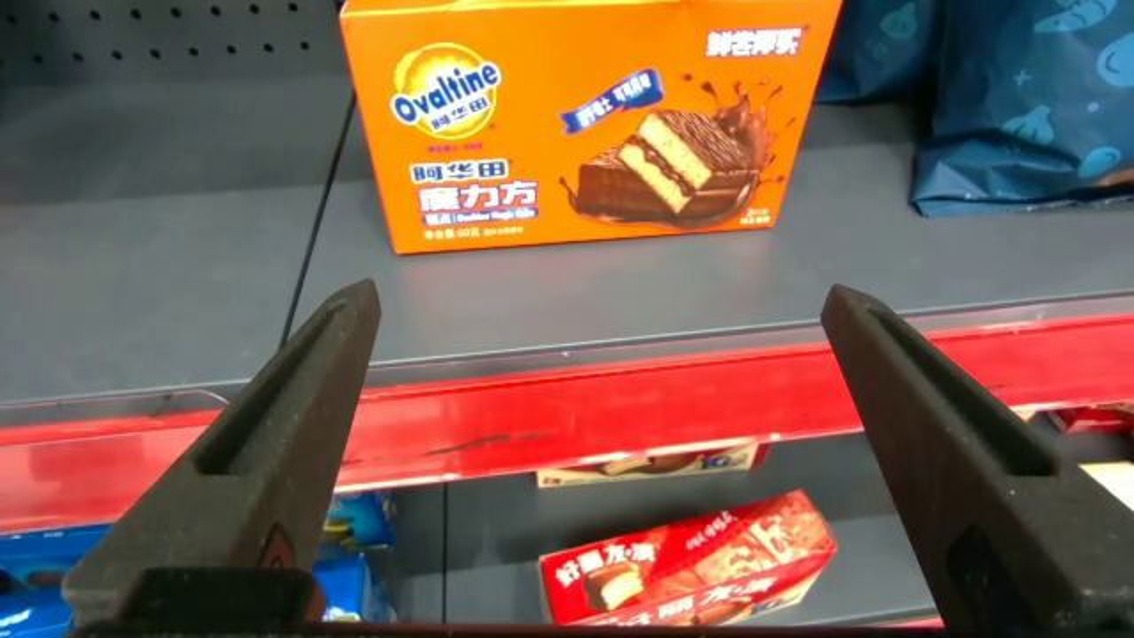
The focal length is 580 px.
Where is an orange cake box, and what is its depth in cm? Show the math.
Position in the image: (580, 121)
Endpoints: (365, 126), (803, 126)
Apparent size = 803 - 365 = 438 px
Actual size ≈ 18.0 cm
Depth = focal length * actual size / apparent size = 580 * 18.0 / 438 = 23.8 cm
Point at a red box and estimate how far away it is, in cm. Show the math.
Position in the image: (727, 566)
Endpoints: (552, 611), (832, 539)
Apparent size = sqrt((832 - 552)^2 + (611 - 539)^2) = 289 px
Actual size ≈ 24.6 cm
Depth = focal length * actual size / apparent size = 580 * 24.6 / 289 = 49.4 cm
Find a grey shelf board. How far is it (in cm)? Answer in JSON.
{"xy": [163, 179], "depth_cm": 31.2}
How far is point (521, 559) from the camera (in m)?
0.589
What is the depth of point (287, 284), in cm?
25.0
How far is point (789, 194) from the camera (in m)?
0.303
